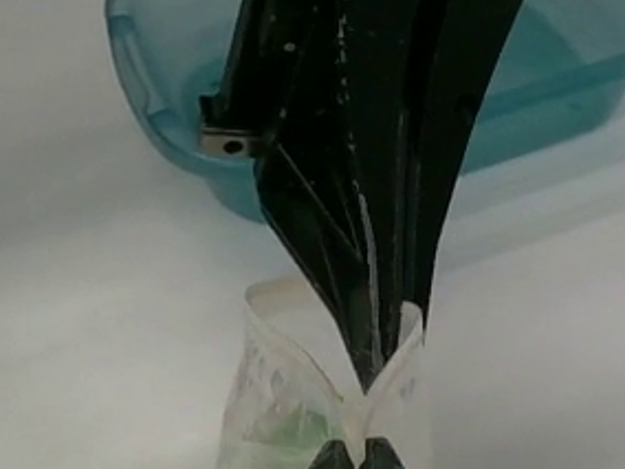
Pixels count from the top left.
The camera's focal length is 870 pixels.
Quick one: the spot at pixel (346, 320) or the spot at pixel (47, 232), which is farther out from the camera? Return JSON.
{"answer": "spot at pixel (47, 232)"}
I'd like the distance from the camera to the spot at pixel (518, 60). Measure in cm. Return JSON.
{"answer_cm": 66.6}
Looking at this photo, what's the depth of the spot at pixel (463, 139), in cm? Return JSON.
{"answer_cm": 23.9}
Work out how far the spot at pixel (381, 258) is from the camera's viewpoint. Measure in cm. Return JSON.
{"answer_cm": 23.3}
The spot at pixel (610, 100) nearer to the lens than the spot at pixel (111, 393)? Return JSON.
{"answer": false}
How far apart are the spot at pixel (346, 320) and the spot at pixel (111, 393) in real space, point to point, in cm? Return JSON.
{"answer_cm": 28.0}
